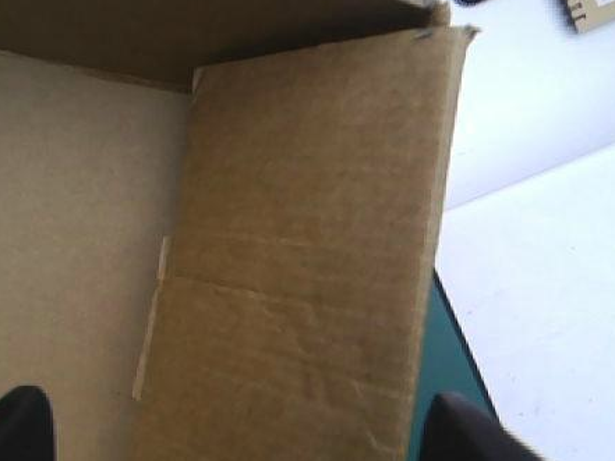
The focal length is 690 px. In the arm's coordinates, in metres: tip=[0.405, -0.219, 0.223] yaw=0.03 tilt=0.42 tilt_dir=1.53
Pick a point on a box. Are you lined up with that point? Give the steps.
Box: at (3, 116)
Spot straight below the gripper: (223, 379)
Error right in the picture ≈ -0.085 m
Error up in the picture ≈ 0.094 m
Picture right, in the arm's axes = (cos(yaw), sin(yaw)) = (cos(0.03), sin(0.03)) = (1.000, 0.030)
Picture up, in the arm's axes = (-sin(yaw), cos(yaw)) = (-0.030, 1.000)
Move = error right · picture right + error up · picture up = -0.085 · (1.000, 0.030) + 0.094 · (-0.030, 1.000) = (-0.088, 0.091) m
Target = tip + move = (0.405, -0.219) + (-0.088, 0.091) = (0.317, -0.128) m
Length of the move = √((-0.088)² + 0.091²) = 0.127 m
Lined up (within 0.02 m)? 0.127 ≥ 0.02, so no
